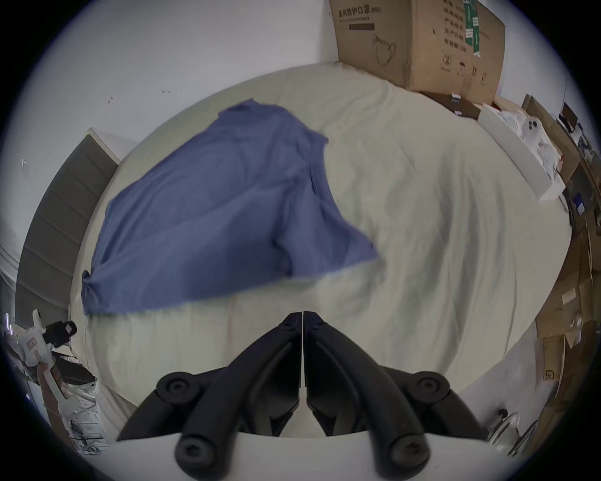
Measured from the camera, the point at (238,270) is 182 mm away.
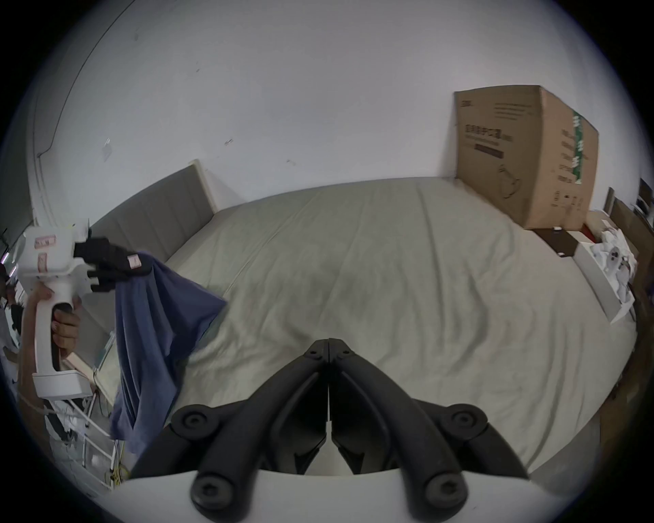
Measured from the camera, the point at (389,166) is 911 mm away.
